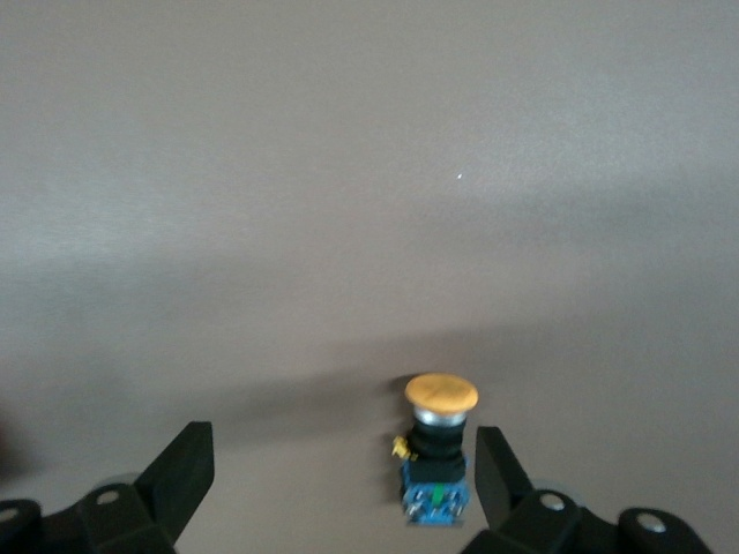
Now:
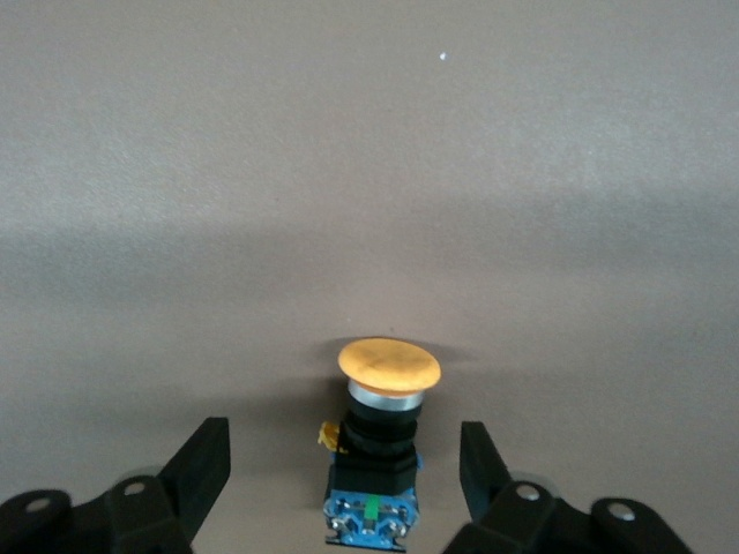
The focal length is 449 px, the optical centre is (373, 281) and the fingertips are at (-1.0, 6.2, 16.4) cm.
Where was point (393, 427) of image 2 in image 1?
[447, 438]
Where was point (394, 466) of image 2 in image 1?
[449, 465]
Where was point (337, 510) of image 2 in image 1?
[412, 500]
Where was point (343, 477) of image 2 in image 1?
[415, 474]
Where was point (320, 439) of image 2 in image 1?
[394, 449]
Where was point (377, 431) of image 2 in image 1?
[436, 441]
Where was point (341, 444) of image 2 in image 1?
[411, 451]
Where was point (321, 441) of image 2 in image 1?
[395, 451]
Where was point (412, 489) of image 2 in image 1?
[464, 479]
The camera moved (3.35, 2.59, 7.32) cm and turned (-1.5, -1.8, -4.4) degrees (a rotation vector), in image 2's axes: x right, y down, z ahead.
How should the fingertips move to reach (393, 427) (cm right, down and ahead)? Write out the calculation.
Match in image 1: (447, 438)
Lens distortion: small
Without the rotation = (447, 438) rotated by (1.5, 1.8, 4.4) degrees = (449, 431)
Shift in x = 449 - 393 = 56 px
Pixels from centre = 449 - 373 = 76 px
Depth = (focal length × move right - pixels from centre × move ahead) / shift = (449 × 3.35 - 76 × 7.32) / 56 = (1504.15 - 556.32) / 56 = 947.83 / 56 = 16.9 cm
Right of the camera = (x - centre x) × depth / focal length = (393 - 373) × 16.9 / 449 = 0.8 cm
Down from the camera = (y - centre y) × depth / focal length = (427 - 281) × 16.9 / 449 = 5.5 cm
Offset = (right, down, depth) - fingertips = (0.8, 5.5, 16.9) - (-1.0, 6.2, 16.4) = (1.8, -0.7, 0.5) cm
Between the fingers? maybe
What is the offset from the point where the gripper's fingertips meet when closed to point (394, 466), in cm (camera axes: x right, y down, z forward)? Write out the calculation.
Match in image 1: (449, 465)
Lens distortion: small
Without the rotation = (449, 465) rotated by (1.5, 1.8, 4.4) degrees = (449, 458)
Shift in x = 449 - 394 = 55 px
Pixels from centre = 449 - 373 = 76 px
Depth = (focal length × move right - pixels from centre × move ahead) / shift = (449 × 3.35 - 76 × 7.32) / 55 = (1504.15 - 556.32) / 55 = 947.83 / 55 = 17.2 cm
Right of the camera = (x - centre x) × depth / focal length = (394 - 373) × 17.2 / 449 = 0.8 cm
Down from the camera = (y - centre y) × depth / focal length = (466 - 281) × 17.2 / 449 = 7.1 cm
Offset = (right, down, depth) - fingertips = (0.8, 7.1, 17.2) - (-1.0, 6.2, 16.4) = (1.8, 0.9, 0.8) cm
Between the fingers? maybe
